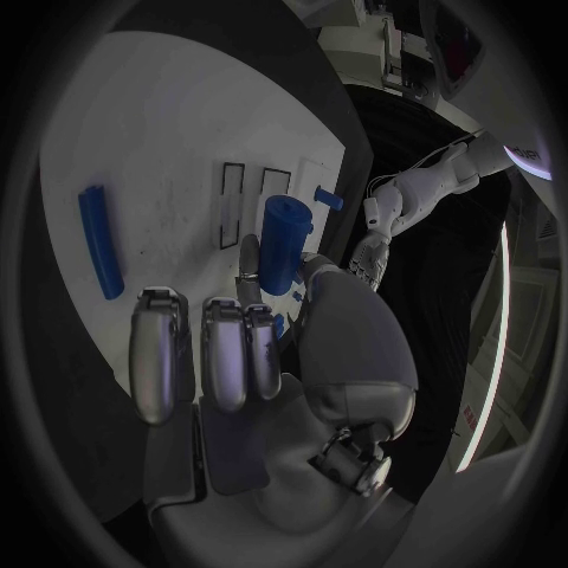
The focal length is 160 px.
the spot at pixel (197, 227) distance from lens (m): 0.113
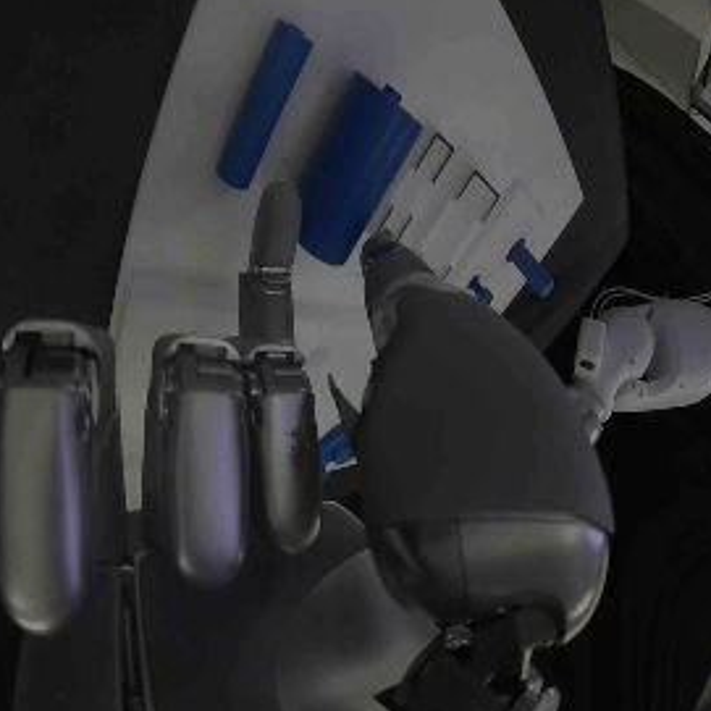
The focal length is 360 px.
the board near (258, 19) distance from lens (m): 0.095
